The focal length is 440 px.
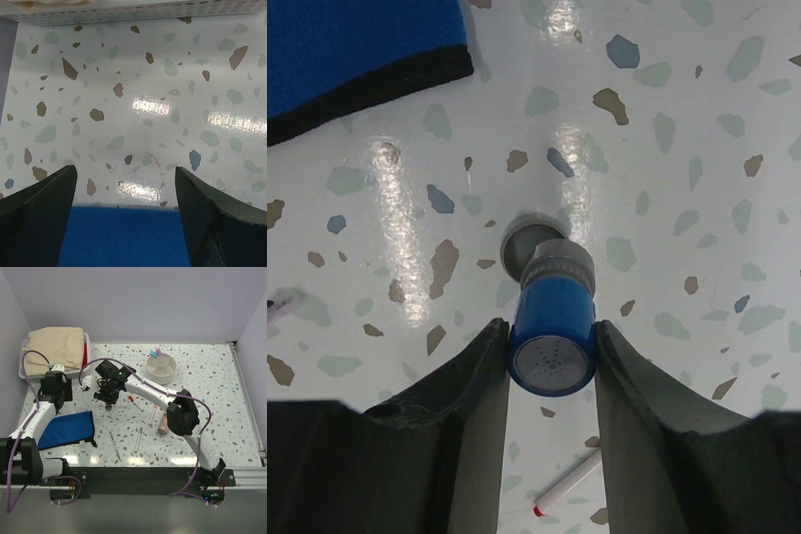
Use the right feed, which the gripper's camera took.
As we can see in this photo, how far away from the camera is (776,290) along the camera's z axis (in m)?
0.229

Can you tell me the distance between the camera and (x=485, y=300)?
0.732 feet

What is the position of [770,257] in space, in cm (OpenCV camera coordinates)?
(12.4, -0.5, 22.2)

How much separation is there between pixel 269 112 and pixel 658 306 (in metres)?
0.198

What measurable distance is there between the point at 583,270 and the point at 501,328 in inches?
1.53

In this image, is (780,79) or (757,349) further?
(757,349)

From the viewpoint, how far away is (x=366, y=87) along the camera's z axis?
0.180m

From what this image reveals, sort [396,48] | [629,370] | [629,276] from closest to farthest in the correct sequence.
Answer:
[629,370] → [396,48] → [629,276]

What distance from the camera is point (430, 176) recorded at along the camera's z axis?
0.202 meters

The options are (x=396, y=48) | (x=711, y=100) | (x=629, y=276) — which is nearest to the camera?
(x=396, y=48)

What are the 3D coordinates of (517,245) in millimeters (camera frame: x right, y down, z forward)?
(-7, -10, 201)

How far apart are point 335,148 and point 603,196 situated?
12.2 centimetres

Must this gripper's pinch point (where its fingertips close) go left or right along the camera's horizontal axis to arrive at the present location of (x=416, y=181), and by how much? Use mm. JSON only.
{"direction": "left", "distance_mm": 59}

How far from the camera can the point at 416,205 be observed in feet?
0.676

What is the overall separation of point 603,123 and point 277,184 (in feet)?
0.488

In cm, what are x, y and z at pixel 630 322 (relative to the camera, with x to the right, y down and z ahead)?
(5.1, 3.0, 23.1)

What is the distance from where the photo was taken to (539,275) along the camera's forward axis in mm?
154

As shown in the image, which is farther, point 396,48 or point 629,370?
point 396,48

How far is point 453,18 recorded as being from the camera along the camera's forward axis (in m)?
0.172

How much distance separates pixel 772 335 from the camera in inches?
9.37

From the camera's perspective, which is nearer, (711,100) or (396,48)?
(396,48)

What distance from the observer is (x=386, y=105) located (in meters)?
0.191

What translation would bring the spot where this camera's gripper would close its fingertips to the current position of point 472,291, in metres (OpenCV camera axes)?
(-0.037, -0.008, 0.072)

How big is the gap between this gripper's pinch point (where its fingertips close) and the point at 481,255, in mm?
78

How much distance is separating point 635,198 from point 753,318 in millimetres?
97

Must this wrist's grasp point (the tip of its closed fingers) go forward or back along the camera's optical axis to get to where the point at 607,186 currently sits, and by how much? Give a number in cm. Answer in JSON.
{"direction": "forward", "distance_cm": 5.8}

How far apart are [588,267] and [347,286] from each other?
124 millimetres
